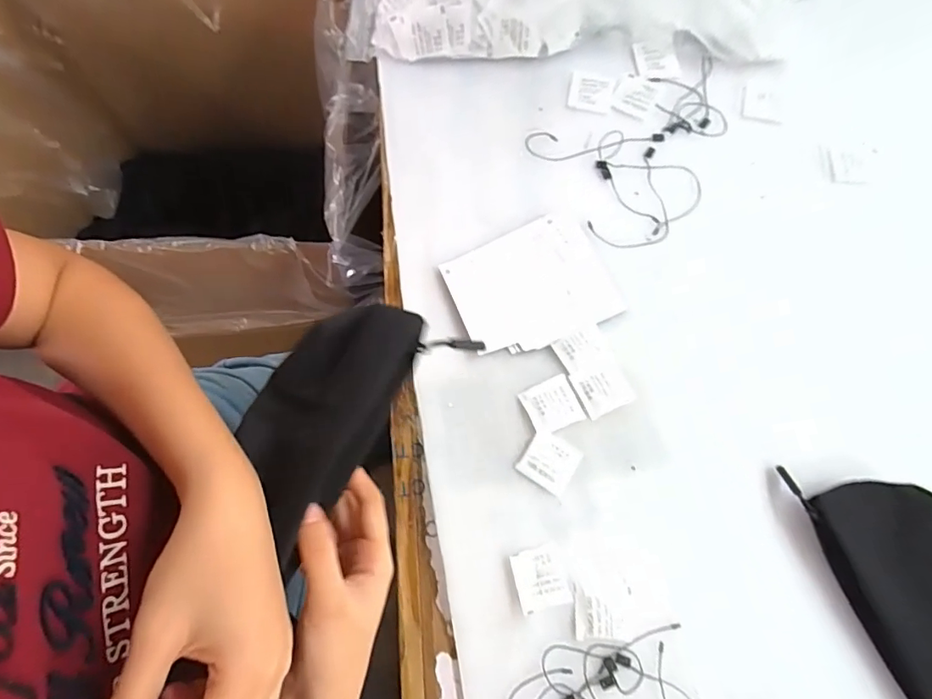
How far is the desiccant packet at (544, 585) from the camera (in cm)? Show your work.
Edges: (533, 548), (548, 609)
Actual size ≈ 4.7 cm
Size in the image = sqrt((548 - 533)^2 + (609 - 548)^2) = 63 px
Focal length ≈ 510 px
Distance from the camera = focal length * actual size / size in the image = 510 * 4.7 / 63 = 38.0 cm
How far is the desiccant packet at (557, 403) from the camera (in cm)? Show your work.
Edges: (540, 383), (564, 429)
Actual size ≈ 4.2 cm
Size in the image = sqrt((564 - 540)^2 + (429 - 383)^2) = 52 px
Distance from the camera = focal length * actual size / size in the image = 510 * 4.2 / 52 = 41.2 cm
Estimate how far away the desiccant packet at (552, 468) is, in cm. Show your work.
Edges: (526, 447), (573, 476)
Actual size ≈ 4.4 cm
Size in the image = sqrt((573 - 526)^2 + (476 - 447)^2) = 55 px
Distance from the camera = focal length * actual size / size in the image = 510 * 4.4 / 55 = 40.8 cm
